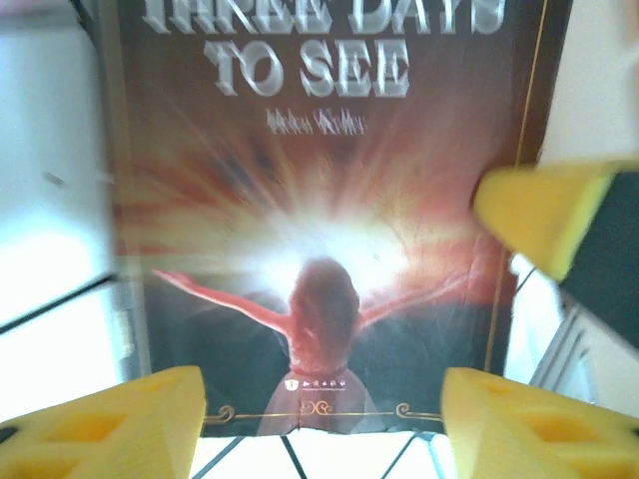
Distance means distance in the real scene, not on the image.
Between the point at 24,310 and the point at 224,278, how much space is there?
0.241 feet

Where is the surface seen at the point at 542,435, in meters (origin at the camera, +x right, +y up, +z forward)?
(0.042, -0.036, 0.073)

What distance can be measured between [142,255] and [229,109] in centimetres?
6.0

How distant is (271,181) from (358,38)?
0.171 feet

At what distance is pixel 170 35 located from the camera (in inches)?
4.77

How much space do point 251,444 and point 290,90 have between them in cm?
16.9

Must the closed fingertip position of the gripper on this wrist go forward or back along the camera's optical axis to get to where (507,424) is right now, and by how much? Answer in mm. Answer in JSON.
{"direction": "back", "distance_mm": 29}

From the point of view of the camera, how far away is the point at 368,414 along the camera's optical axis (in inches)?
6.20

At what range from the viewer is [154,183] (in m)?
0.133

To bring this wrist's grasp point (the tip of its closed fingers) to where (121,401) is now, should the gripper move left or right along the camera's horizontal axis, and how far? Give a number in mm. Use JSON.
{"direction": "left", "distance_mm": 38}

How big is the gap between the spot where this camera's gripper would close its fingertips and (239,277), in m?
0.061

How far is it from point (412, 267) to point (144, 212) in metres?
0.096

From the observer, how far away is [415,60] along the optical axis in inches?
4.79

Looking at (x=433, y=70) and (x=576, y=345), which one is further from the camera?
(x=576, y=345)

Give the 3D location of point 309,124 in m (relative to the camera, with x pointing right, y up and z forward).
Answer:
(-0.003, 0.038, 0.128)

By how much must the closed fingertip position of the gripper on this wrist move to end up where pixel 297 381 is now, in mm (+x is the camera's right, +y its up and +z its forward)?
(-9, -21, 61)

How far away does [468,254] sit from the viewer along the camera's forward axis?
141 mm

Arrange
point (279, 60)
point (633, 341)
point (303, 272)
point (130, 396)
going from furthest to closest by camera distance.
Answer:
point (303, 272) → point (279, 60) → point (633, 341) → point (130, 396)

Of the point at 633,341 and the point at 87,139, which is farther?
the point at 87,139

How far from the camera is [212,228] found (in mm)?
137

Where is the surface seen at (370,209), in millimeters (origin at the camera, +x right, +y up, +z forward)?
(18, 11, 136)

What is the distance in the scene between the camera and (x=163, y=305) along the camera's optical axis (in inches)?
5.69

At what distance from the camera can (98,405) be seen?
0.237 ft

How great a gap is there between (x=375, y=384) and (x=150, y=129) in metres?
0.124

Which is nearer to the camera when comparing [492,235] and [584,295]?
[584,295]

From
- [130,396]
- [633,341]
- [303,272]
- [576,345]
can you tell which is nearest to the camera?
[130,396]

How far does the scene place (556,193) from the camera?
0.353ft
